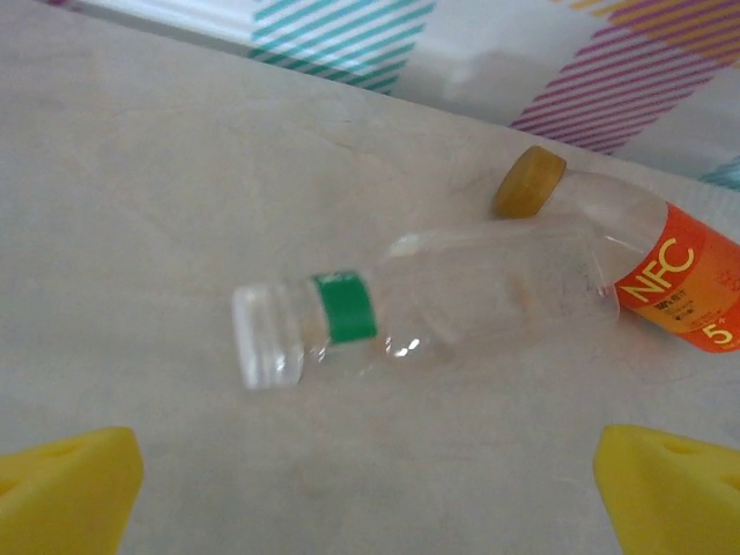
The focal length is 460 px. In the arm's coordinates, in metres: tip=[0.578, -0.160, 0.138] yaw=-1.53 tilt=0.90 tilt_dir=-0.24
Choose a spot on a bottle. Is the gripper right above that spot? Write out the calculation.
Bottle: at (672, 268)
Going straight down, the gripper lands at: (278, 461)
Error right in the image: about 0.181 m
Error up in the image: about 0.089 m
Image right, in the arm's axes = (cos(yaw), sin(yaw)) = (cos(-1.53), sin(-1.53)) = (0.041, -0.999)
Image up, in the arm's axes = (-sin(yaw), cos(yaw)) = (0.999, 0.041)
Move = error right * image right + error up * image up = 0.181 * (0.041, -0.999) + 0.089 * (0.999, 0.041) = (0.096, -0.177) m
Target = tip + move = (0.578, -0.160) + (0.096, -0.177) = (0.674, -0.337) m
Length of the move = sqrt(0.096^2 + (-0.177)^2) = 0.201 m
Lined up (within 0.02 m)? 0.201 >= 0.02, so no
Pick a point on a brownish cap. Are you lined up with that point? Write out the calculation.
Brownish cap: at (530, 182)
Going straight down, the gripper lands at: (278, 461)
Error right in the image: about 0.111 m
Error up in the image: about 0.133 m
Image right, in the arm's axes = (cos(yaw), sin(yaw)) = (cos(-1.53), sin(-1.53)) = (0.041, -0.999)
Image up, in the arm's axes = (-sin(yaw), cos(yaw)) = (0.999, 0.041)
Move = error right * image right + error up * image up = 0.111 * (0.041, -0.999) + 0.133 * (0.999, 0.041) = (0.137, -0.105) m
Target = tip + move = (0.578, -0.160) + (0.137, -0.105) = (0.715, -0.265) m
Length of the move = sqrt(0.137^2 + (-0.105)^2) = 0.173 m
Lined up (within 0.02 m)? 0.173 >= 0.02, so no
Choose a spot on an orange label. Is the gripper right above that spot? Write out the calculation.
Orange label: at (685, 288)
Going straight down, the gripper lands at: (278, 461)
Error right in the image: about 0.190 m
Error up in the image: about 0.080 m
Image right, in the arm's axes = (cos(yaw), sin(yaw)) = (cos(-1.53), sin(-1.53)) = (0.041, -0.999)
Image up, in the arm's axes = (-sin(yaw), cos(yaw)) = (0.999, 0.041)
Move = error right * image right + error up * image up = 0.190 * (0.041, -0.999) + 0.080 * (0.999, 0.041) = (0.088, -0.187) m
Target = tip + move = (0.578, -0.160) + (0.088, -0.187) = (0.666, -0.347) m
Length of the move = sqrt(0.088^2 + (-0.187)^2) = 0.207 m
Lined up (within 0.02 m)? 0.207 >= 0.02, so no
